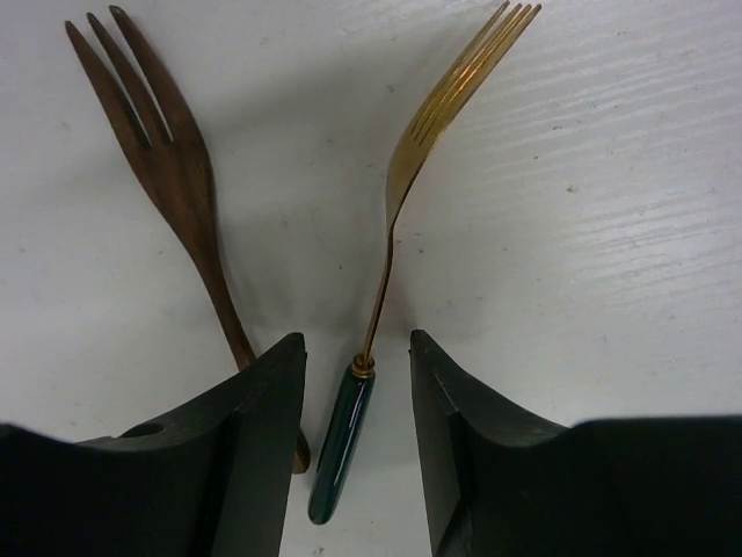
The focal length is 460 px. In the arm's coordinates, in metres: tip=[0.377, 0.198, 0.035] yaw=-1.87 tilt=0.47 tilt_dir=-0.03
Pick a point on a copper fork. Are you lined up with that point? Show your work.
Copper fork: pixel (166, 153)
Where the gripper would land: (360, 332)
Gap right in the picture ≈ -0.053 m
Gap up in the picture ≈ 0.059 m
Picture right, in the arm's axes = (cos(yaw), sin(yaw)) = (cos(-1.87), sin(-1.87)) = (-0.295, -0.956)
Picture up, in the arm's axes = (-sin(yaw), cos(yaw)) = (0.956, -0.295)
Move = gap right * picture right + gap up * picture up = -0.053 * (-0.295, -0.956) + 0.059 * (0.956, -0.295) = (0.072, 0.033) m
New position = tip + move = (0.377, 0.198) + (0.072, 0.033) = (0.449, 0.231) m
Distance to move = sqrt(0.072^2 + 0.033^2) = 0.079 m
Lined up (within 0.02 m)? 0.079 >= 0.02, so no
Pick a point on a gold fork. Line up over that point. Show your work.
Gold fork: pixel (495, 37)
Where the gripper would land: (360, 332)
Gap right in the picture ≈ 0.037 m
Gap up in the picture ≈ 0.087 m
Picture right, in the arm's axes = (cos(yaw), sin(yaw)) = (cos(-1.87), sin(-1.87)) = (-0.295, -0.956)
Picture up, in the arm's axes = (-sin(yaw), cos(yaw)) = (0.956, -0.295)
Move = gap right * picture right + gap up * picture up = 0.037 * (-0.295, -0.956) + 0.087 * (0.956, -0.295) = (0.072, -0.061) m
New position = tip + move = (0.377, 0.198) + (0.072, -0.061) = (0.449, 0.137) m
Distance to move = sqrt(0.072^2 + (-0.061)^2) = 0.094 m
Already lined up (within 0.02 m)? 0.094 >= 0.02, so no
